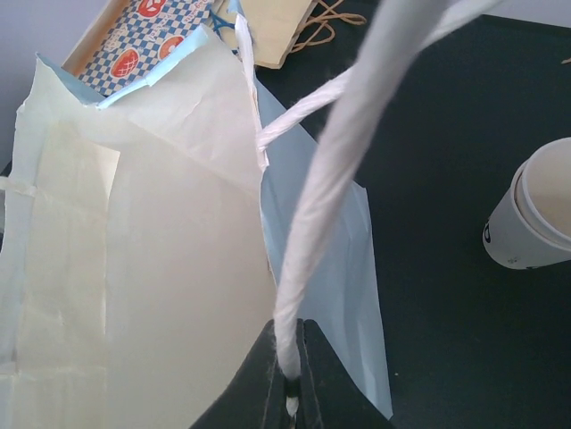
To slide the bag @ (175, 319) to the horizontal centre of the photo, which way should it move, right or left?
Right.
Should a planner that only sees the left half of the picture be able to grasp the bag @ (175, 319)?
Yes.
